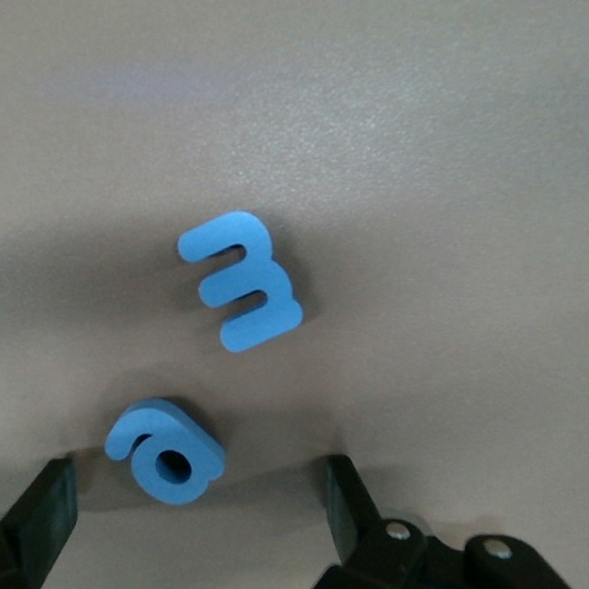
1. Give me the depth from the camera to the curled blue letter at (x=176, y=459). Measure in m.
0.143
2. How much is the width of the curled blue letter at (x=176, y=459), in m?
0.033
